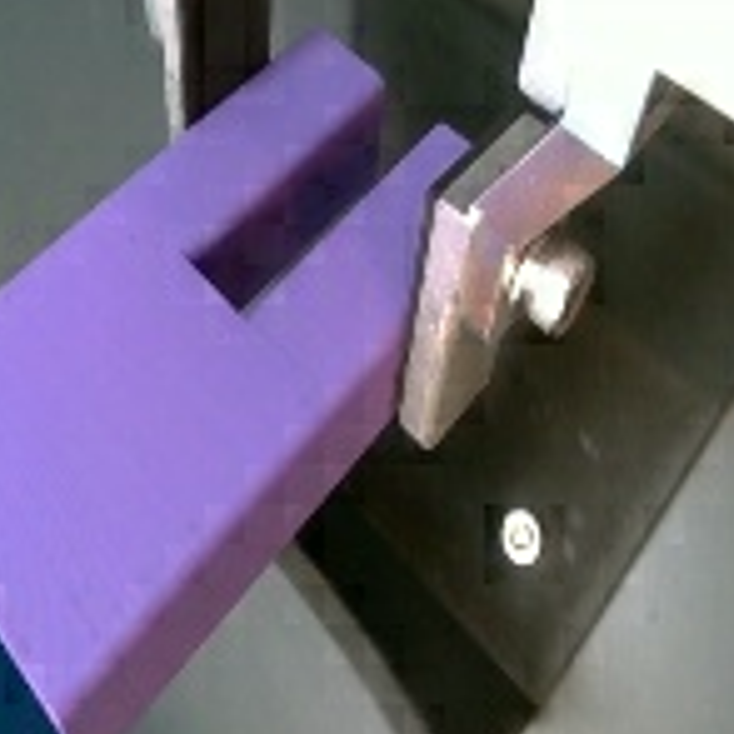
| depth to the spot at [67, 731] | 10.2 cm |
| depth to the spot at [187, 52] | 15.0 cm |
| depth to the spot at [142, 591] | 10.8 cm |
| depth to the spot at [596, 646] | 20.5 cm |
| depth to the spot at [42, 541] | 10.8 cm |
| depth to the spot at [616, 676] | 20.2 cm |
